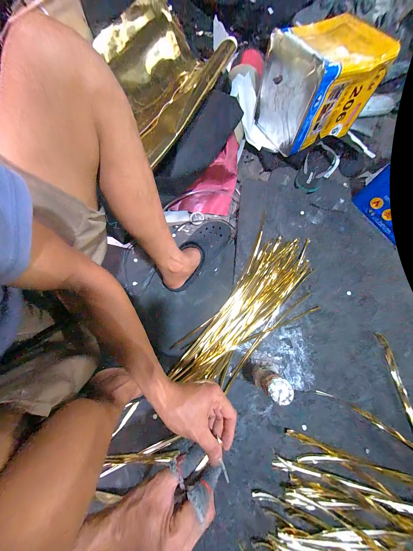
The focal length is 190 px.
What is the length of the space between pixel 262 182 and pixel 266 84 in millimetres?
295

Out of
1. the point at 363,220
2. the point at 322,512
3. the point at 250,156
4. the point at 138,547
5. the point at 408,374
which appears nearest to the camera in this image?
the point at 138,547

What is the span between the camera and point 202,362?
1.724 feet

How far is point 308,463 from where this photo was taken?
441 millimetres

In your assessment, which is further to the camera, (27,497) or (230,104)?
(230,104)

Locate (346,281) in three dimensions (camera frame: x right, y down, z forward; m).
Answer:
(0.420, 0.017, 0.565)

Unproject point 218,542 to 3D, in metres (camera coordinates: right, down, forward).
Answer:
(0.026, 0.586, 0.411)

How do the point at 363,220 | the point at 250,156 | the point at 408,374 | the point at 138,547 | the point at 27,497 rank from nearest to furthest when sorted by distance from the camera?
the point at 27,497
the point at 138,547
the point at 408,374
the point at 363,220
the point at 250,156

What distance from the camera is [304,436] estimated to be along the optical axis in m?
0.465

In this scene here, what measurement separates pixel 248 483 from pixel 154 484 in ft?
1.115

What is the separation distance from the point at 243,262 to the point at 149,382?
40.9 cm

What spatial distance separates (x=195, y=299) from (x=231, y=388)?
0.263m

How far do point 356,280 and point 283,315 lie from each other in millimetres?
247

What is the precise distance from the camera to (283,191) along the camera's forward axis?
0.637 meters

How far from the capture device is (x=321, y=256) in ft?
1.913

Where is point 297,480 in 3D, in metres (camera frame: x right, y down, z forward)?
(0.211, 0.473, 0.433)

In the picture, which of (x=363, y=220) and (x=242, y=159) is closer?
(x=363, y=220)

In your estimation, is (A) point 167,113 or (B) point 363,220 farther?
(B) point 363,220

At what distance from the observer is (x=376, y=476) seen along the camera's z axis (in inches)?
16.94

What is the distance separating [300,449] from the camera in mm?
455

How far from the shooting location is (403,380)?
507 millimetres

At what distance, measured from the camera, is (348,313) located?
21.60 inches

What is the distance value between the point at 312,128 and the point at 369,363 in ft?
2.356
